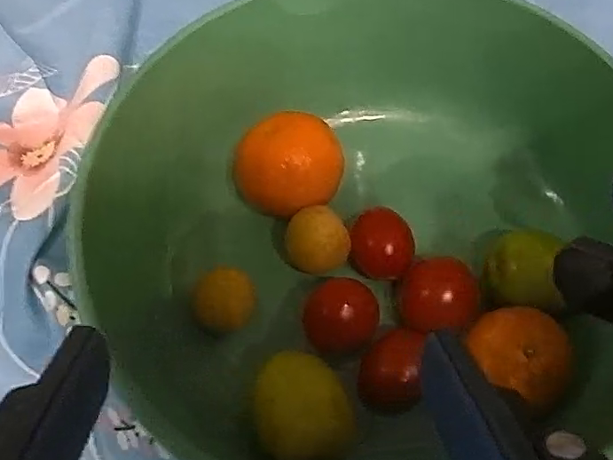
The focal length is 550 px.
On the image's horizontal axis, does the smooth glossy red tomato at pixel <439, 295> fall left or right of the large orange at pixel <292, 154>?
Right.
Up or down: where is the large orange at pixel <292, 154> in the image relative to the smooth glossy red tomato at pixel <439, 295>?
Up.
For the green bowl at pixel <479, 118> to reach the smooth glossy red tomato at pixel <439, 295>, which vertical direction in the image does it need to move?
Down.
